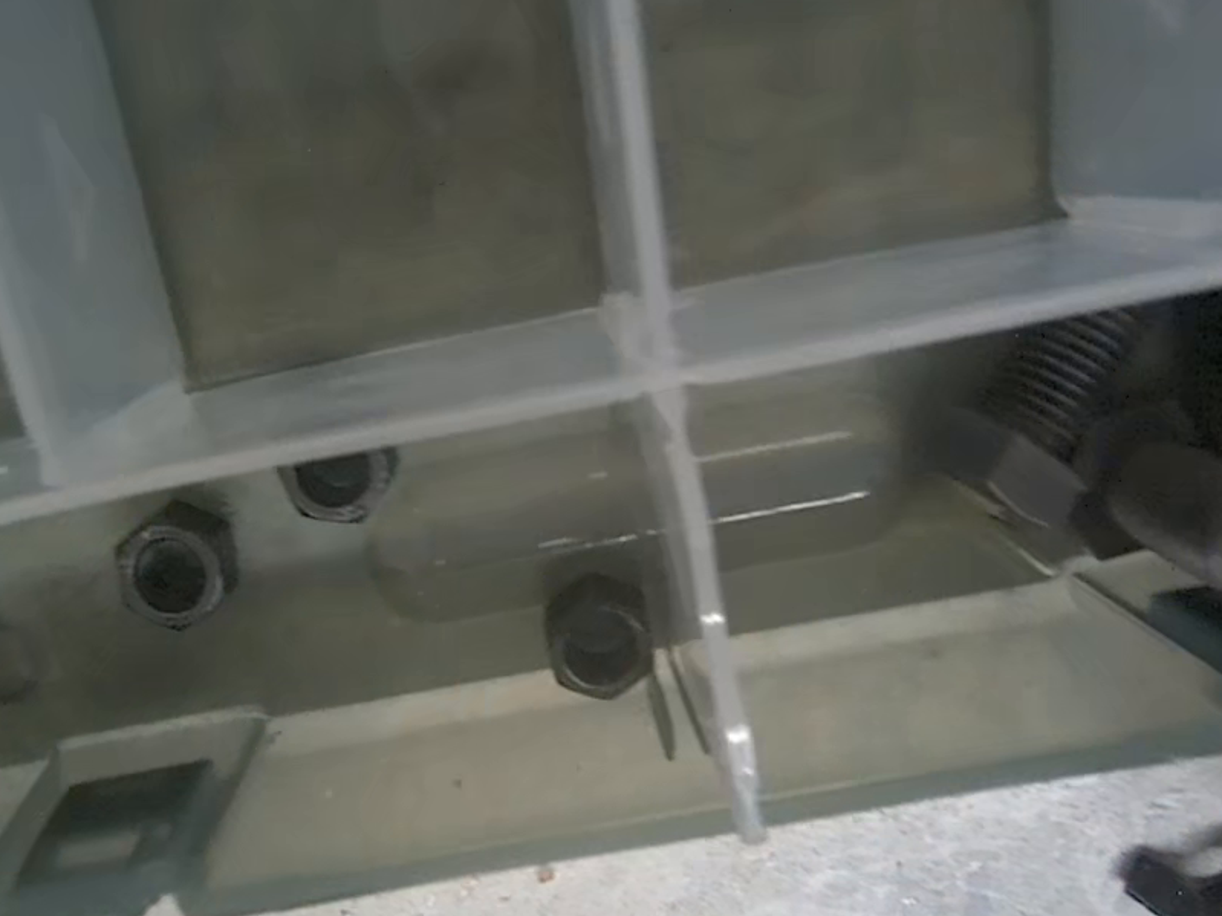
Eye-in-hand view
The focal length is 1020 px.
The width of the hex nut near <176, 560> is two centimetres.
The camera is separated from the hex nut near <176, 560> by eighteen centimetres.
